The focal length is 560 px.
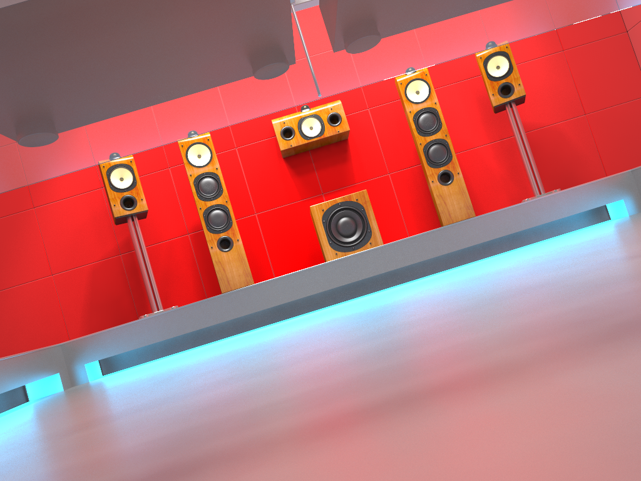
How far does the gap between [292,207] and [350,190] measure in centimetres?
44

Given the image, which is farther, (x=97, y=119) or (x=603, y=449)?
(x=97, y=119)

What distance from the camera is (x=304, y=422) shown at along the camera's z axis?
2.32 feet

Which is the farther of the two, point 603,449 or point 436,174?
point 436,174

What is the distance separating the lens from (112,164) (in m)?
3.42

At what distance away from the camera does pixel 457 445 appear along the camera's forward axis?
47 cm

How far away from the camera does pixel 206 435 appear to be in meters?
0.81

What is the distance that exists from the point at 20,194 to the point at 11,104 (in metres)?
3.75

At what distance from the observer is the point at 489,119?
159 inches

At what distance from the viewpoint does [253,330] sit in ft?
10.6

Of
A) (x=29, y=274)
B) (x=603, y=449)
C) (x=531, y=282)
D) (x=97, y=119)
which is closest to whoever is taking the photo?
(x=603, y=449)

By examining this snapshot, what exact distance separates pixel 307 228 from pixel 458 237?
1.18 meters

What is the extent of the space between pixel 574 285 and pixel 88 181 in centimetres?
360

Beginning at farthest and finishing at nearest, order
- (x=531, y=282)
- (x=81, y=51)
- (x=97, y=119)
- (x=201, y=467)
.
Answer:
(x=531, y=282), (x=97, y=119), (x=201, y=467), (x=81, y=51)

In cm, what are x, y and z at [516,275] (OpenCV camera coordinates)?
(62, 11, 176)

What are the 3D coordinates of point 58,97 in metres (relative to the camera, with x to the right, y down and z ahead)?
(-0.32, -0.18, 0.68)

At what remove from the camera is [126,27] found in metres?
0.58

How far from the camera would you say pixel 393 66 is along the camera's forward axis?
36.9 inches

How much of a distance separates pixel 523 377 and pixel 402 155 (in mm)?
3502

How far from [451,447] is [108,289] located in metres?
3.81

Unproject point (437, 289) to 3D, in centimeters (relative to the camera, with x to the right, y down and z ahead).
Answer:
(45, 19, 214)

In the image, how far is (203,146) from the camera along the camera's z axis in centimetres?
345
